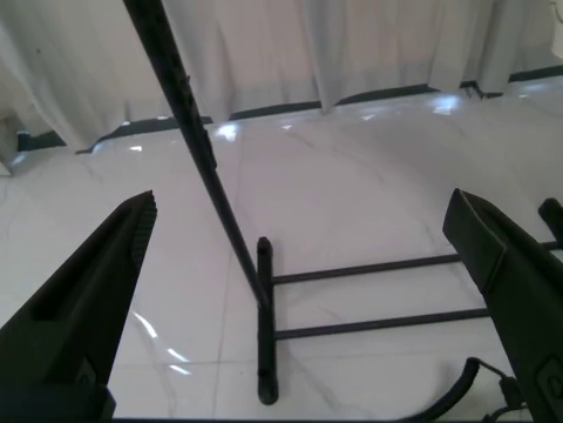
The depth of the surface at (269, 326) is 84 cm.
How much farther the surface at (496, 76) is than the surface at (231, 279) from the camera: 27 cm.
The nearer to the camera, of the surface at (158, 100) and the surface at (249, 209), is the surface at (249, 209).
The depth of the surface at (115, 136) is 146 cm.
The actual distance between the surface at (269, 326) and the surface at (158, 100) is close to 96 cm.
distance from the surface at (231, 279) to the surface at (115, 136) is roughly 85 cm
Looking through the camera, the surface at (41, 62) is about 120 cm away.
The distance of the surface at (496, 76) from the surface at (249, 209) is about 91 cm.
